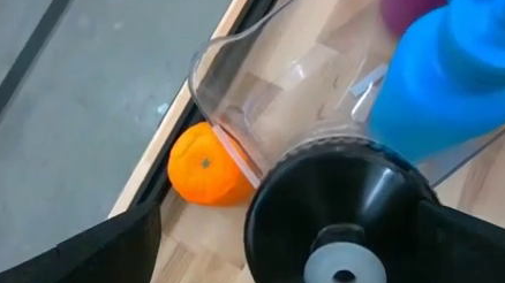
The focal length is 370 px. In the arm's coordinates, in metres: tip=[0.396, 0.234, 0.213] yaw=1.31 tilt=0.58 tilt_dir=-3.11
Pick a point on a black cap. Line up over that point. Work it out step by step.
Black cap: at (343, 246)
Spot straight below the gripper: (295, 215)
Gap right in the picture ≈ 0.014 m
Gap up in the picture ≈ -0.009 m
Picture right, in the arm's axes = (cos(yaw), sin(yaw)) = (cos(1.31), sin(1.31)) = (0.258, 0.966)
Picture up, in the arm's axes = (-sin(yaw), cos(yaw)) = (-0.966, 0.258)
Move = gap right · picture right + gap up · picture up = 0.014 · (0.258, 0.966) + (-0.009) · (-0.966, 0.258) = (0.012, 0.011) m
New position = tip + move = (0.396, 0.234) + (0.012, 0.011) = (0.408, 0.245) m
Distance to move = √(0.012² + 0.011²) = 0.016 m
Lined up already (within 0.02 m)? 0.016 < 0.02, so yes
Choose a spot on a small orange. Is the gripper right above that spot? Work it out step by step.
Small orange: at (205, 165)
Spot straight below the gripper: (295, 215)
Gap right in the picture ≈ -0.084 m
Gap up in the picture ≈ 0.045 m
Picture right, in the arm's axes = (cos(yaw), sin(yaw)) = (cos(1.31), sin(1.31)) = (0.258, 0.966)
Picture up, in the arm's axes = (-sin(yaw), cos(yaw)) = (-0.966, 0.258)
Move = gap right · picture right + gap up · picture up = -0.084 · (0.258, 0.966) + 0.045 · (-0.966, 0.258) = (-0.065, -0.070) m
New position = tip + move = (0.396, 0.234) + (-0.065, -0.070) = (0.331, 0.164) m
Distance to move = √((-0.065)² + (-0.070)²) = 0.096 m
Lined up (within 0.02 m)? 0.096 ≥ 0.02, so no
